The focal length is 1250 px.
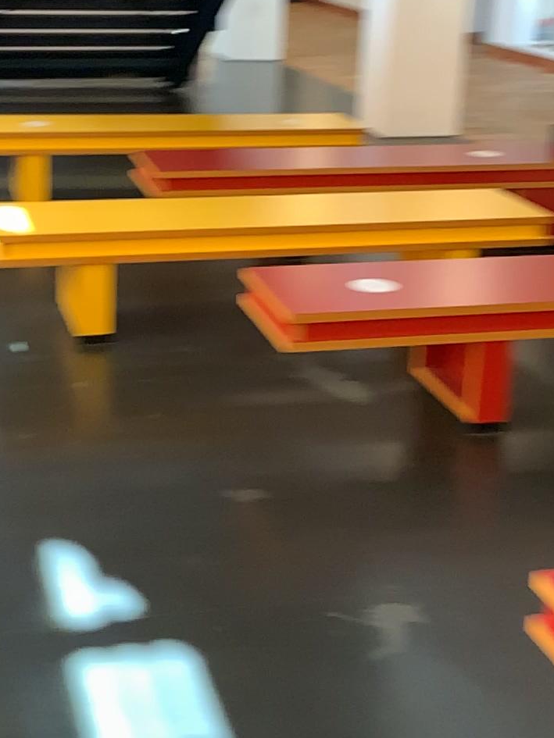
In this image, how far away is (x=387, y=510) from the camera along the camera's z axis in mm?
3561

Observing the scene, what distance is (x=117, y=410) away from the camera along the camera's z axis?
4.09 m

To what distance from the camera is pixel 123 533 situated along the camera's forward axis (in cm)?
335

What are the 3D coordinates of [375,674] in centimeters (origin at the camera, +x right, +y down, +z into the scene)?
(21, 66, 283)

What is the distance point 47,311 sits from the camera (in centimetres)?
489

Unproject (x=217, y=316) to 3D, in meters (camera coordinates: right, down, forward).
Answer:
(-0.24, -0.21, 4.97)

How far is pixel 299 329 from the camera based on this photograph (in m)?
3.82

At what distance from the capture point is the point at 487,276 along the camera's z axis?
13.7 ft

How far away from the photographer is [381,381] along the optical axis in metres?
4.48

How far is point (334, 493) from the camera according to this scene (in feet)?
12.0

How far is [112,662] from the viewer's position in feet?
9.17

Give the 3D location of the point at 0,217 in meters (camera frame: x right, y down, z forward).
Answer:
(-1.05, -0.57, 4.67)
